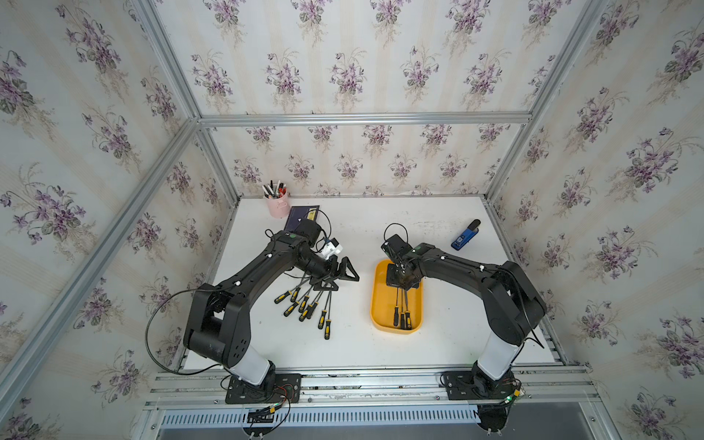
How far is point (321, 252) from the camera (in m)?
0.78
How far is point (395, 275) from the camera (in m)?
0.82
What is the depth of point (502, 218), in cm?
120.2
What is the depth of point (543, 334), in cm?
86.1
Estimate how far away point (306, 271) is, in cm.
72.3
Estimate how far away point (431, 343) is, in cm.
83.4
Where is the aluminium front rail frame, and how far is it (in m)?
(558, 386), 0.766 m
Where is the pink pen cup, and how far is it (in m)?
(277, 196), 1.055 m
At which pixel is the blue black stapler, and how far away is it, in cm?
(472, 229), 105.0 cm
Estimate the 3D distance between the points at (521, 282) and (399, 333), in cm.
44.2
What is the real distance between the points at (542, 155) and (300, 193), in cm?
97.3
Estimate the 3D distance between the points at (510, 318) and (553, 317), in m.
0.61
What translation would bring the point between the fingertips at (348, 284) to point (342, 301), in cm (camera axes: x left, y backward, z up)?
2.2, -11.8, -8.8
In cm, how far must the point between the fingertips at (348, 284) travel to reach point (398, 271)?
15.3
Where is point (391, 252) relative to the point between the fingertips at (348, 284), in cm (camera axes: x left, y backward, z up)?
-12.3, 3.6, 10.0
